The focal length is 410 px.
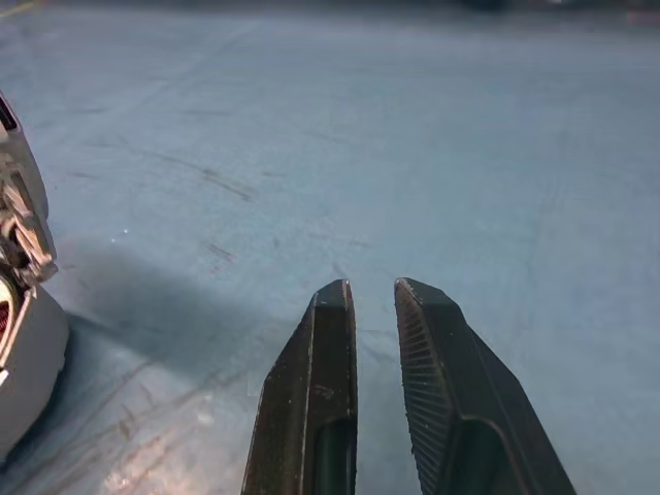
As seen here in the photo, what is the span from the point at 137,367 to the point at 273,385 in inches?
4.58

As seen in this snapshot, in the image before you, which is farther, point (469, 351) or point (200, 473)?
point (200, 473)

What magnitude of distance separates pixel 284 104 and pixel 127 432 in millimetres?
242

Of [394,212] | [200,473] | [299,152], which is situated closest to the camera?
[200,473]

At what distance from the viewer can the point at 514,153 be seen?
231 mm

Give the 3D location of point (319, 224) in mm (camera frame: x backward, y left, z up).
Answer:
(-207, 3, 13)

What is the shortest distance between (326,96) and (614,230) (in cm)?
21.0

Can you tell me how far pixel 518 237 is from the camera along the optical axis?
18.6 centimetres

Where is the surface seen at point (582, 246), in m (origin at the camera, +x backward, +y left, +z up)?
(-0.178, -0.113, 0.002)

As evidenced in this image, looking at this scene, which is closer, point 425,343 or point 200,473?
point 425,343

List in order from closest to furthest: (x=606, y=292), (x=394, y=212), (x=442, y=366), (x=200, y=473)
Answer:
(x=442, y=366)
(x=200, y=473)
(x=606, y=292)
(x=394, y=212)

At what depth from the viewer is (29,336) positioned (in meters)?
0.136

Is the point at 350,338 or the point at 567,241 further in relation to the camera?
the point at 567,241

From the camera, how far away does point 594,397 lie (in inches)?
5.33

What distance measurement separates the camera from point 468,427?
0.060 metres

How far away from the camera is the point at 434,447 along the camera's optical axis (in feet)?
0.224

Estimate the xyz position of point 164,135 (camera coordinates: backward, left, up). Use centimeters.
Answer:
(-29.7, 11.8, 8.4)

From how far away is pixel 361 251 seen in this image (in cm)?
19.1

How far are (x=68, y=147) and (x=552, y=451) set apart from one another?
0.350 metres

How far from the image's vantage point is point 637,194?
197 mm

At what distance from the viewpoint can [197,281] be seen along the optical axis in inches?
7.54

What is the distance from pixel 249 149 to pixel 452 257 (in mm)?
154
